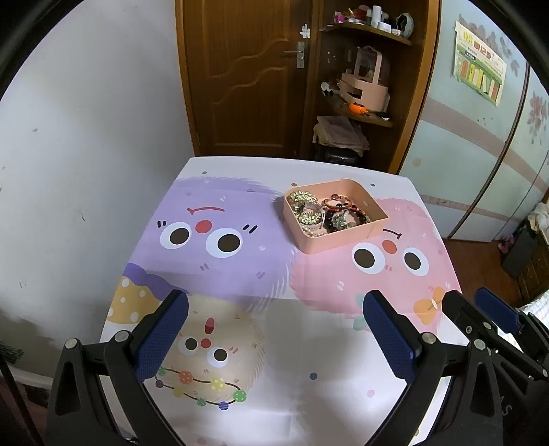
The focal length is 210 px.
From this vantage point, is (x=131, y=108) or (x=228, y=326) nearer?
(x=228, y=326)

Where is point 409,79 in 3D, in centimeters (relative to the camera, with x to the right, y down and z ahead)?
(55.8, -63.1, 55.5)

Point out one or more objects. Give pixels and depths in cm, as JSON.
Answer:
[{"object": "tablecloth", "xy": [309, 395], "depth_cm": 21.1}, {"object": "tray", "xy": [343, 237], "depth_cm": 35.2}]

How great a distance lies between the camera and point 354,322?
0.915 ft

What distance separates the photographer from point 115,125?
64.6 cm

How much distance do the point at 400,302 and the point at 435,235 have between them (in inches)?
8.90

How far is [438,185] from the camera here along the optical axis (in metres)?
0.901

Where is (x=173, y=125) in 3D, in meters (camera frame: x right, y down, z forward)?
(-0.653, -0.708, 1.153)

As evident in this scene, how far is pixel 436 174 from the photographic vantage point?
2.785ft

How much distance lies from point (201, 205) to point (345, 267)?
0.311m

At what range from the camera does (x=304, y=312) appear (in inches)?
11.46

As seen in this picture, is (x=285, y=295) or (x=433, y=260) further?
(x=433, y=260)

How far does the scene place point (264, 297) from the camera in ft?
1.005

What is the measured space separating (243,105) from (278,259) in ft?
4.362

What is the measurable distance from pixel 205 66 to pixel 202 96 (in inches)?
9.37

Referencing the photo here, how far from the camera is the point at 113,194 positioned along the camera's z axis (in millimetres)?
738

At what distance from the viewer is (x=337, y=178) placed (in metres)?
0.507

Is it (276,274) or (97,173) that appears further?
(97,173)
